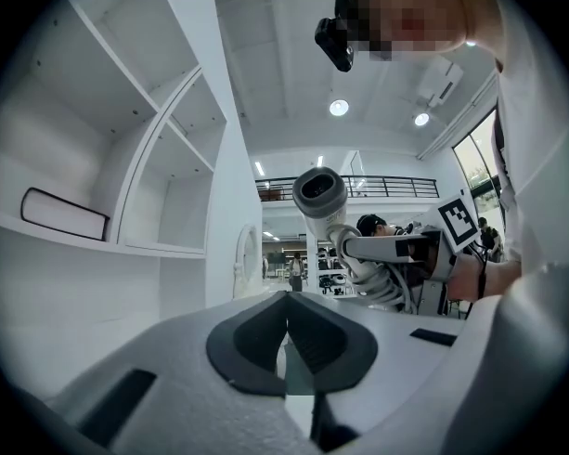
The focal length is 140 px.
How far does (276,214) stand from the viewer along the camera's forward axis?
3.977 m

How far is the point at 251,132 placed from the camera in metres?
4.460

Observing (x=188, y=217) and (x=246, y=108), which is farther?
(x=246, y=108)

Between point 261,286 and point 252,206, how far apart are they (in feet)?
3.480

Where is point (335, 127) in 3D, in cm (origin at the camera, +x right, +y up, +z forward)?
(184.0, 358.3, 422.9)

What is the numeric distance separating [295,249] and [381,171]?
445.3 centimetres

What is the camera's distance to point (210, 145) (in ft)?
1.692

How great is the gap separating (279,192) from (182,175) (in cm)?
387.3

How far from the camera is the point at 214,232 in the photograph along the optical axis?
2.895 ft

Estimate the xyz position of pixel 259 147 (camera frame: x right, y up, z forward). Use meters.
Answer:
(-0.875, 2.804, 4.444)

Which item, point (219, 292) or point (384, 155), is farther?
point (384, 155)

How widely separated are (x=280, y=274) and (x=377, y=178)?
195.00 inches

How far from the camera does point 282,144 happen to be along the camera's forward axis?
4.377 metres

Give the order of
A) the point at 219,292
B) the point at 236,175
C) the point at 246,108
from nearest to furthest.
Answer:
the point at 219,292
the point at 236,175
the point at 246,108

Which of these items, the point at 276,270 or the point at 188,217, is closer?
the point at 188,217

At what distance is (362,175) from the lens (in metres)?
4.327

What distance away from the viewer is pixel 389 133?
403.6 cm

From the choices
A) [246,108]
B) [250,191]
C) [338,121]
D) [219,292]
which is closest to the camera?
[219,292]

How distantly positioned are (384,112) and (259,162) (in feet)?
16.728

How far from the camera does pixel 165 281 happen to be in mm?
436

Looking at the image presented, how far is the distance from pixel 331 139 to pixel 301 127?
116.6cm

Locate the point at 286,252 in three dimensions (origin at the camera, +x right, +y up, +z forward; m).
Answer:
(0.075, -1.008, 5.683)

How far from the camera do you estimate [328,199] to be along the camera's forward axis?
15.1cm
